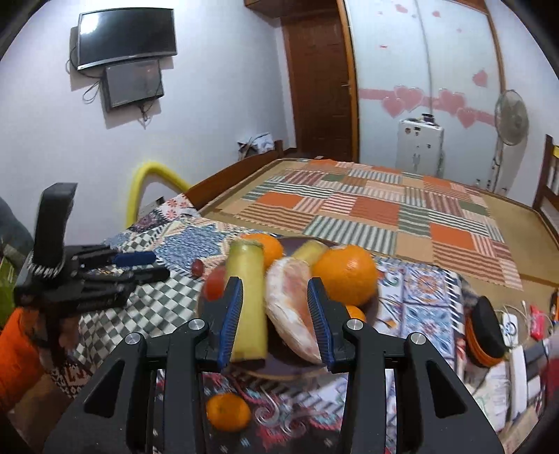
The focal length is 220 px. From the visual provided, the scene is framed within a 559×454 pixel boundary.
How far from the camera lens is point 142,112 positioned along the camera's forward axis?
103.2 centimetres

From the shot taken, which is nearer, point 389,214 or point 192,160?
point 389,214

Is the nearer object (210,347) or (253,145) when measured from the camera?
(210,347)

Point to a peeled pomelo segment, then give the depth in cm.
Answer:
(290, 307), 16.4 cm

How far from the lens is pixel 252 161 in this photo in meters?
1.161

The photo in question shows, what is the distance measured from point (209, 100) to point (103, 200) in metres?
1.142

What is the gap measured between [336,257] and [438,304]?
0.151 meters

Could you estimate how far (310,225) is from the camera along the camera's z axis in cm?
70.6

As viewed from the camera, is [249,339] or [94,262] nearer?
[249,339]

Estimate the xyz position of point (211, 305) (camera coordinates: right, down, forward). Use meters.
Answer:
(-0.028, 0.033, 0.091)

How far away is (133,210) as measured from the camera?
1139 mm

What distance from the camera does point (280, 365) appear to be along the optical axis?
15.6 centimetres

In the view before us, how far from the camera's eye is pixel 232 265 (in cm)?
18.6

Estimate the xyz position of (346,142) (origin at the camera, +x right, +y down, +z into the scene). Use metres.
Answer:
(0.909, -1.113, 2.422)

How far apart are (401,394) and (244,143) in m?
2.199

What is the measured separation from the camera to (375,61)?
51.29 inches

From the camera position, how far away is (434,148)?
1167 millimetres

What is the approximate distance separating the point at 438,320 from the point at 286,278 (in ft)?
0.600
